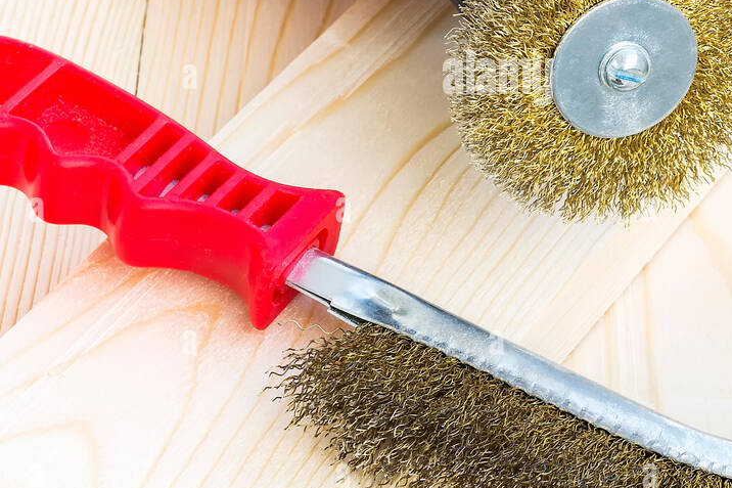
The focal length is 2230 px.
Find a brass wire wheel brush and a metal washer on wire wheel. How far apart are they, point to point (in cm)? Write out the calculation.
Brass wire wheel brush: pixel (613, 55), depth ≈ 45.3 cm
Metal washer on wire wheel: pixel (624, 67), depth ≈ 45.3 cm
Offset across the image ≈ 0.3 cm
Depth offset = 45.3 − 45.3 = 0.0 cm
Distance = √(offset across the image² + depth offset²) = √(0.3² + 0.0²) = 0.3 cm
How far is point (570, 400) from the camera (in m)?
0.46
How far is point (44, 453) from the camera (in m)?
0.46
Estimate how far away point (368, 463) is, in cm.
46.5
